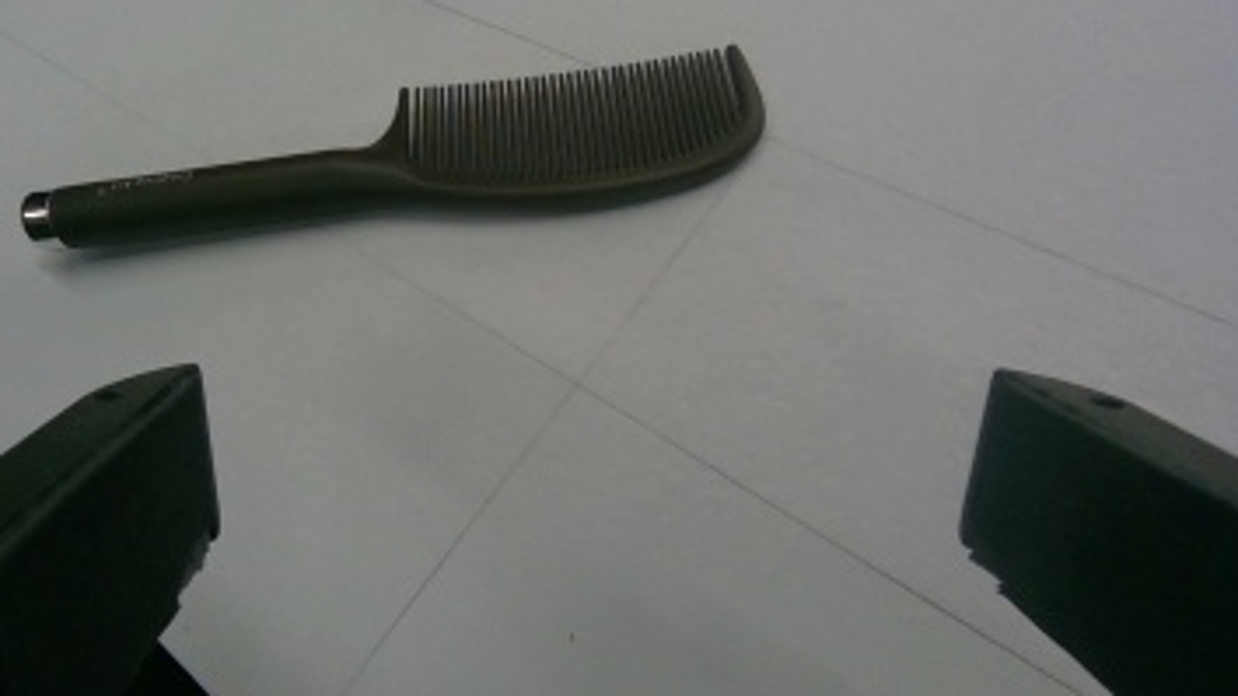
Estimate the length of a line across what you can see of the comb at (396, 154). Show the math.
Physical size ≈ 21.8 cm
Endpoints: (23, 203), (762, 108)
Size in pixels = √((762 − 23)² + (203 − 108)²) = 745 px
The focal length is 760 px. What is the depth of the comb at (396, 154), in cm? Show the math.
Depth = focal length × physical size / size in pixels = 760 × 21.8 / 745 = 22.2 cm
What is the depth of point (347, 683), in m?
0.170
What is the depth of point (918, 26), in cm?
22.6
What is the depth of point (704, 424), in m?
0.183
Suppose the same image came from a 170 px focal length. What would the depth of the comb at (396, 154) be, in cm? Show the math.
Depth = focal length × physical size / size in pixels = 170 × 21.8 / 745 = 5.0 cm
